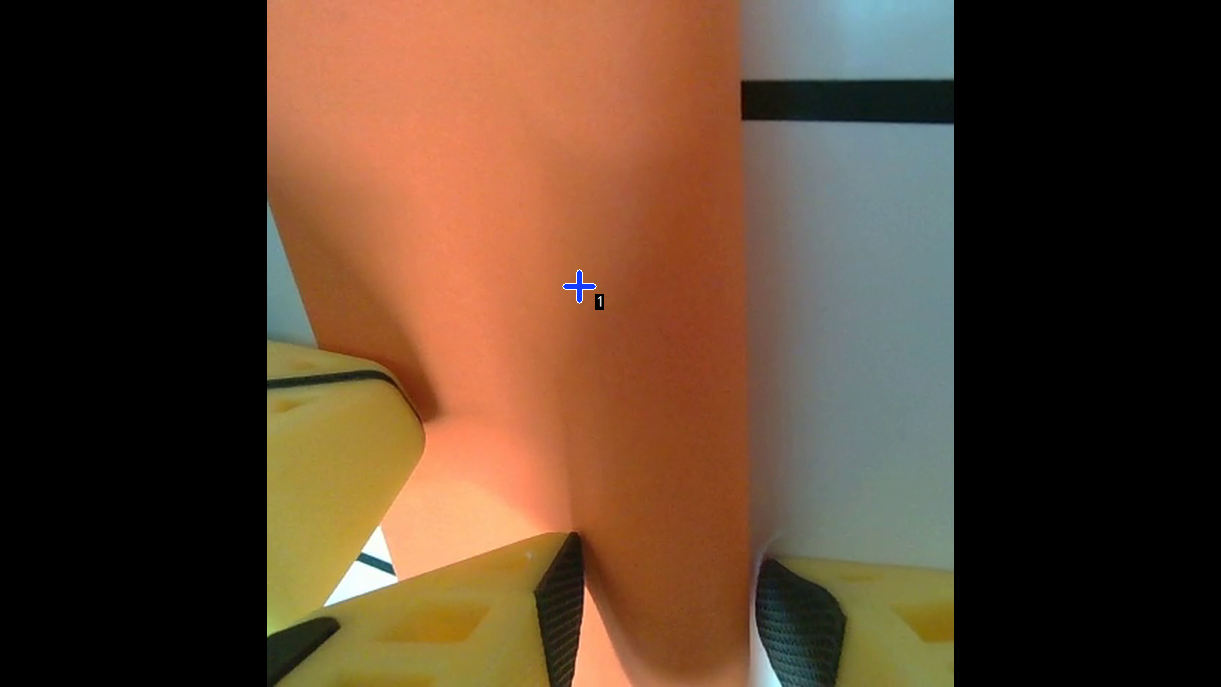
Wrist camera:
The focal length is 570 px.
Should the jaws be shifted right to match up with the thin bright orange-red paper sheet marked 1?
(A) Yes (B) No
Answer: B
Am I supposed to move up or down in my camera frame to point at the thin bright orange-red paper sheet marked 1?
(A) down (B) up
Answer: B
